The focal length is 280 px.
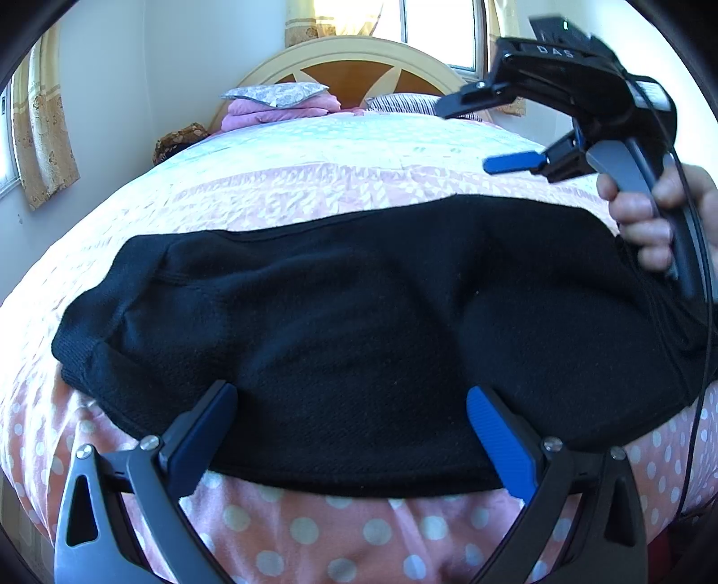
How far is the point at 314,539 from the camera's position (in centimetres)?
6.5

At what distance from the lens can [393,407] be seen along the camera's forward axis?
0.10 metres

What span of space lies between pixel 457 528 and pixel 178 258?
19.4 cm

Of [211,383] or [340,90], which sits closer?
[211,383]

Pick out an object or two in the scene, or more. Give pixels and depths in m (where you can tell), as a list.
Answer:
- arched headboard [354, 63]
- bed [313, 189]: 0.276 m
- black pants [359, 342]: 0.114 m

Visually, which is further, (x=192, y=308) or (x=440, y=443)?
(x=192, y=308)

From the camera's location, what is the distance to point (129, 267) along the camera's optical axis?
0.452ft

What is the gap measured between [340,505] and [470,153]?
0.55 meters

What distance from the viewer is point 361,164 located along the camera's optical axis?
0.34 m

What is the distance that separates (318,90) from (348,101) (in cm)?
40.9

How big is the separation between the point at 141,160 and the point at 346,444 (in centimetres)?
195.7

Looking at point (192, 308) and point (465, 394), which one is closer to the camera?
point (465, 394)

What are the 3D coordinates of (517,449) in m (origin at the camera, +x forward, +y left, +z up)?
(0.062, -0.048, -0.041)

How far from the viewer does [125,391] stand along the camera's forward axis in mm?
87

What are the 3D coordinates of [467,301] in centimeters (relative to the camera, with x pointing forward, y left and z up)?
(12.8, -5.8, 0.3)

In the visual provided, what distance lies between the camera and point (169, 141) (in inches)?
44.27

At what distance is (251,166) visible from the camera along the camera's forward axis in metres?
0.36

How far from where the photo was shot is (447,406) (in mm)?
96
